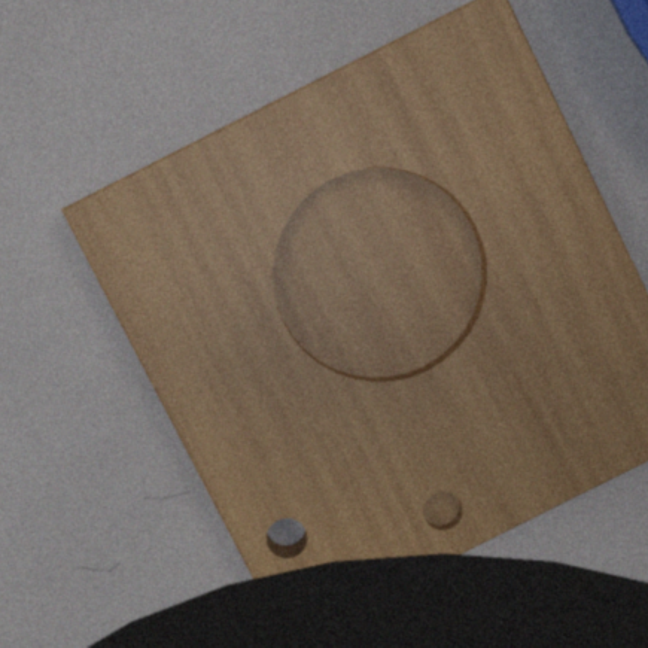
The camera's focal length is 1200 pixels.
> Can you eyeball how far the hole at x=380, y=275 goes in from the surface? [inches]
0.2
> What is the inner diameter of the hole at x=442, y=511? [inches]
0.3
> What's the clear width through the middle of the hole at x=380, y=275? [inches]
1.6
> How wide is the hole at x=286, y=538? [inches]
0.3
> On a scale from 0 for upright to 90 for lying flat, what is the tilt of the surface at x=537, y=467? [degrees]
90
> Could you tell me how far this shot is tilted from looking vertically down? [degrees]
7
